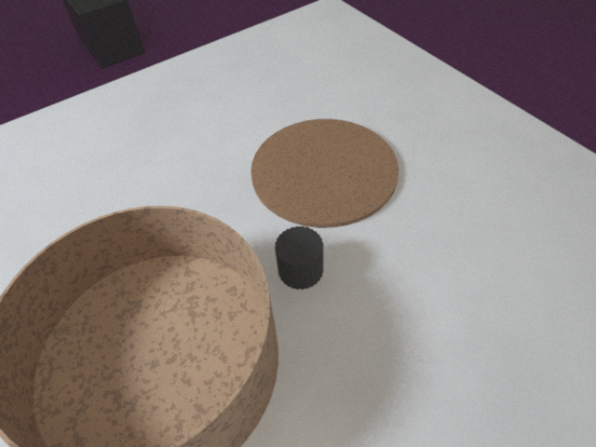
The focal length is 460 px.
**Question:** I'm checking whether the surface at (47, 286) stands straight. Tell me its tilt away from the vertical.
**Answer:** 0°

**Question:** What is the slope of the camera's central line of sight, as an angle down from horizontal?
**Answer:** 52°

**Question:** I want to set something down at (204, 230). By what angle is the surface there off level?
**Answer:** 90°

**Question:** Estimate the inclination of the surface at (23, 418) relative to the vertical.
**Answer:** 0°

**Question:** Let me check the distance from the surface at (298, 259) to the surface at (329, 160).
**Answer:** 10 centimeters

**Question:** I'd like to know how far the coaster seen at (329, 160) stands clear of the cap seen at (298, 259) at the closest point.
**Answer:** 2 centimeters

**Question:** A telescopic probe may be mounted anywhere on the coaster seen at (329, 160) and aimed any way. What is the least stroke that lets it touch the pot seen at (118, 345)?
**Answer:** 5 centimeters

